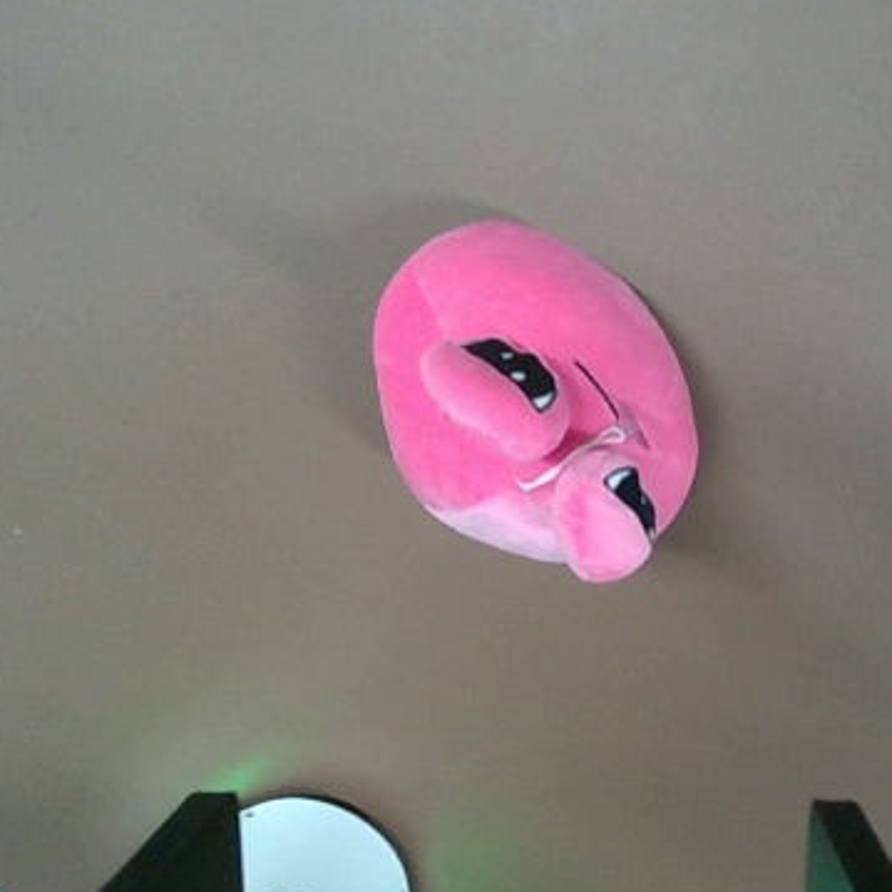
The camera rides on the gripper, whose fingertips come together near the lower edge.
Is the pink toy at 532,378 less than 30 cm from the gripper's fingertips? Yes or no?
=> Yes.
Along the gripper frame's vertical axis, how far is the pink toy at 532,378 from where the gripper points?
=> Up by 8.9 cm.
